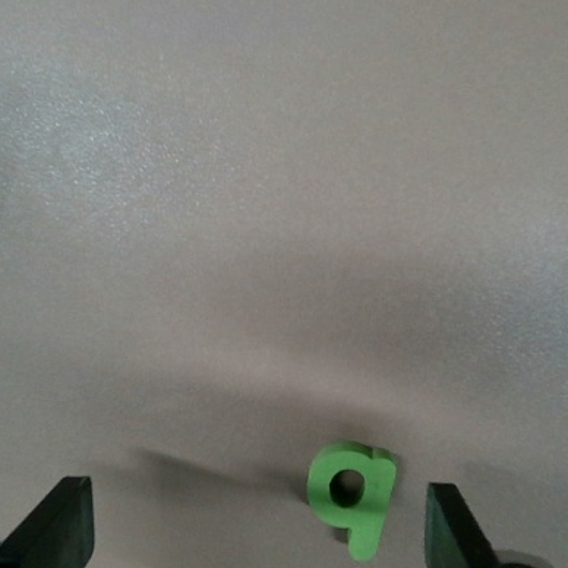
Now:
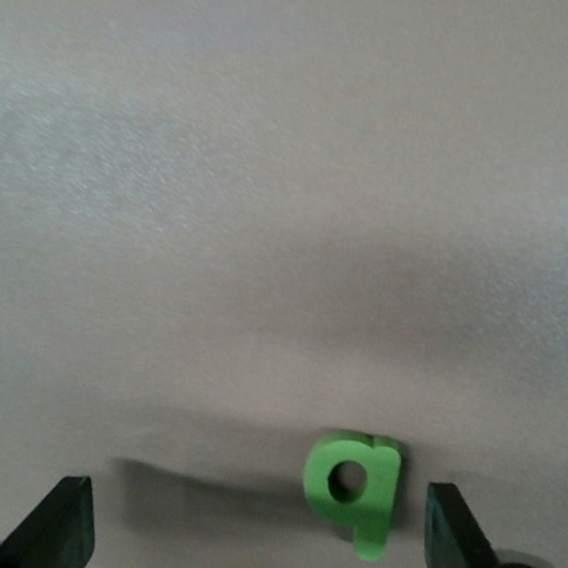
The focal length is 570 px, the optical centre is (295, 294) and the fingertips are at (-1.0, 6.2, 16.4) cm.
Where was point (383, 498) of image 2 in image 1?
[379, 503]
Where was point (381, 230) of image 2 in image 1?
[383, 249]
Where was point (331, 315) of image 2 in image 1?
[339, 333]
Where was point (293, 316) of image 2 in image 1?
[307, 335]
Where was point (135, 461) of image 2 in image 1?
[149, 456]
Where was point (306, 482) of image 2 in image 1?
[309, 487]
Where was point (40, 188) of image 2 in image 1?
[81, 200]
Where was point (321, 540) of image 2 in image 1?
[318, 540]
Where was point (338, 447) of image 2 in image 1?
[340, 457]
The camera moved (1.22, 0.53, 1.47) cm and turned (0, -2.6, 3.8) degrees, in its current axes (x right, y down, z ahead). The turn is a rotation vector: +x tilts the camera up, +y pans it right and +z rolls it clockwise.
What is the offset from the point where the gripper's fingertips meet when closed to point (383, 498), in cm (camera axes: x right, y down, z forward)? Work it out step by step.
In image 1: (379, 503)
Lens distortion: small
Corrected for the turn = (379, 503) rotated by (0, 2.6, -3.8) degrees = (419, 498)
Shift in x = 419 - 383 = 36 px
Pixels from centre = 419 - 295 = 124 px
Depth = (focal length · move right - pixels from centre · move ahead) / shift = (570 · 1.22 - 124 · 1.47) / 36 = (695.4 - 182.28) / 36 = 513.12 / 36 = 14.3 cm
Right of the camera = (x - centre x) · depth / focal length = (383 - 295) · 14.3 / 570 = 2.2 cm
Down from the camera = (y - centre y) · depth / focal length = (498 - 294) · 14.3 / 570 = 5.1 cm
Offset = (right, down, depth) - fingertips = (2.2, 5.1, 14.3) - (-1.0, 6.2, 16.4) = (3.2, -1.1, -2.1) cm
Between the fingers? maybe
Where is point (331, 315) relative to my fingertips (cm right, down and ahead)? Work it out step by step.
In image 1: (339, 333)
Lens distortion: small
Corrected for the turn = (339, 333) rotated by (0, 2.6, -3.8) degrees = (368, 329)
Shift in x = 368 - 331 = 37 px
Pixels from centre = 368 - 295 = 73 px
Depth = (focal length · move right - pixels from centre · move ahead) / shift = (570 · 1.22 - 73 · 1.47) / 37 = (695.4 - 107.31) / 37 = 588.09 / 37 = 15.9 cm
Right of the camera = (x - centre x) · depth / focal length = (331 - 295) · 15.9 / 570 = 1.0 cm
Down from the camera = (y - centre y) · depth / focal length = (315 - 294) · 15.9 / 570 = 0.6 cm
Offset = (right, down, depth) - fingertips = (1.0, 0.6, 15.9) - (-1.0, 6.2, 16.4) = (2.0, -5.6, -0.5) cm
Between the fingers? no
